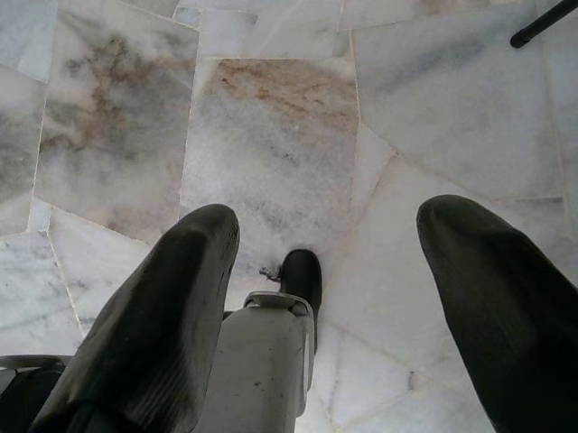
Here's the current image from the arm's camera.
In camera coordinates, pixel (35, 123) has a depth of 71.6 cm.
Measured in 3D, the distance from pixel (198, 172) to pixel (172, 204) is 7.5 cm.
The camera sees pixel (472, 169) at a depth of 61.5 cm.
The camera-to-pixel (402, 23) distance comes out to 63.9 cm.
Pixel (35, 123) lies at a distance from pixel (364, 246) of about 67.5 cm.
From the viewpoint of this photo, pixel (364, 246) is 62.9 cm away.
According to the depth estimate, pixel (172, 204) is 67.2 cm from the camera.
